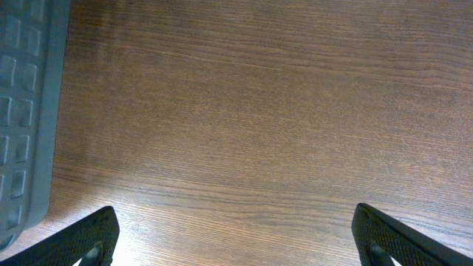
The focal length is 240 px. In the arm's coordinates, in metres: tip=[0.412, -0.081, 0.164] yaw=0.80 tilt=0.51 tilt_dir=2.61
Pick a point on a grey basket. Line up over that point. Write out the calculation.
Grey basket: pixel (33, 18)
Where the gripper would land: (256, 170)
Error right in the picture ≈ -0.223 m
Error up in the picture ≈ 0.152 m
Picture right, in the arm's axes = (cos(yaw), sin(yaw)) = (cos(0.80), sin(0.80)) = (0.697, 0.717)
Picture up, in the arm's axes = (-sin(yaw), cos(yaw)) = (-0.717, 0.697)
Move = error right × picture right + error up × picture up = -0.223 × (0.697, 0.717) + 0.152 × (-0.717, 0.697) = (-0.264, -0.054) m
New position = tip + move = (0.412, -0.081) + (-0.264, -0.054) = (0.148, -0.135) m
Distance to move = √((-0.264)² + (-0.054)²) = 0.269 m
Lined up to begin with (within 0.02 m)? 0.269 ≥ 0.02, so no
